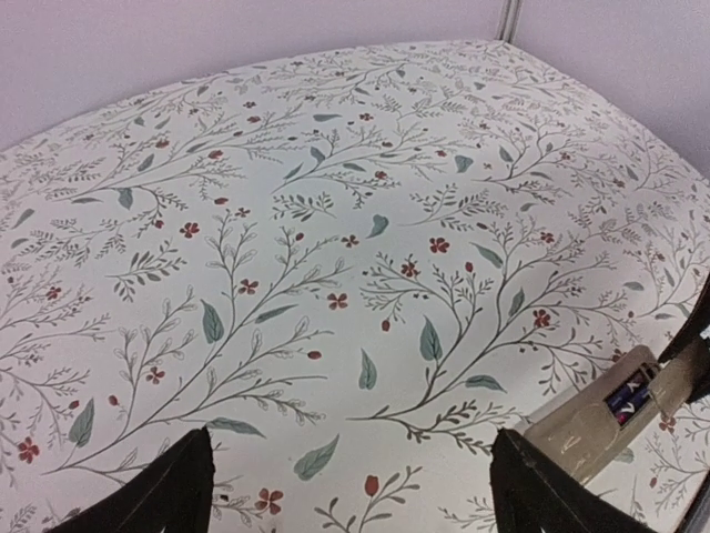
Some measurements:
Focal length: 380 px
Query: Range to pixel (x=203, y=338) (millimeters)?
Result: 226
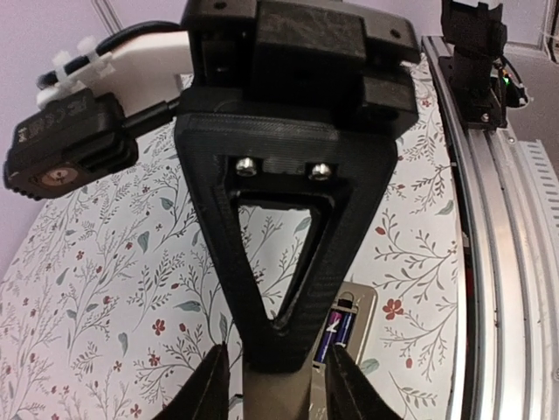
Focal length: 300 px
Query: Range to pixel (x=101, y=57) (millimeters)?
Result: 81
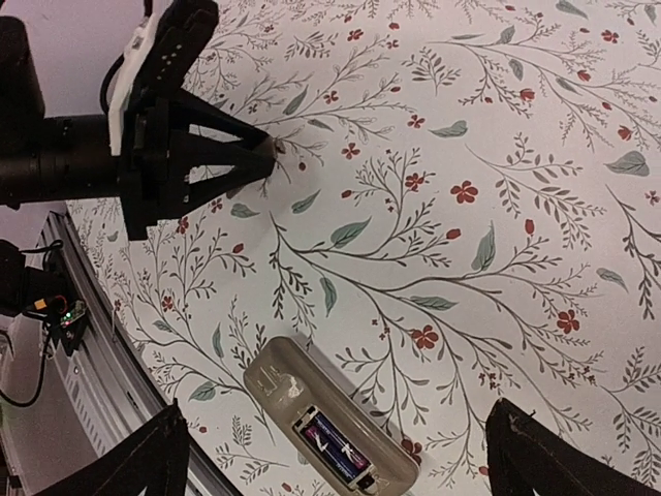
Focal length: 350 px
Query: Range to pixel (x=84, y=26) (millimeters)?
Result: 408
